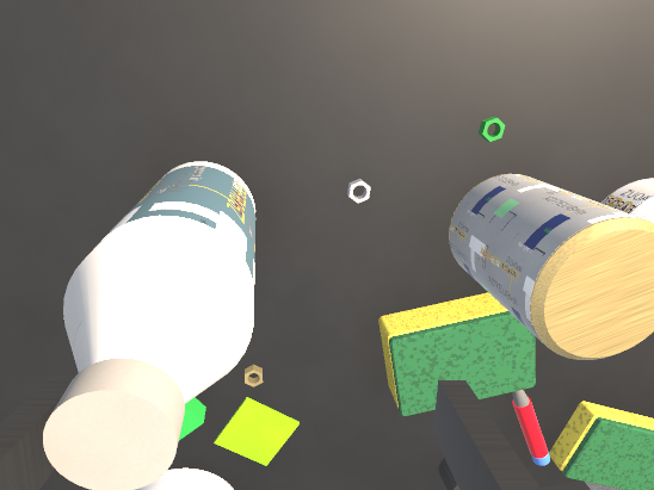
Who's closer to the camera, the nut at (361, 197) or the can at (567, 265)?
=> the can
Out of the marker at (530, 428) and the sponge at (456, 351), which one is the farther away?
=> the marker
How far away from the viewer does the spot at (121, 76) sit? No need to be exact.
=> 26 centimeters
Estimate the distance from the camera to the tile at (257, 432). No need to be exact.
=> 35 centimeters
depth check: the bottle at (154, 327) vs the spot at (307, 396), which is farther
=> the spot at (307, 396)
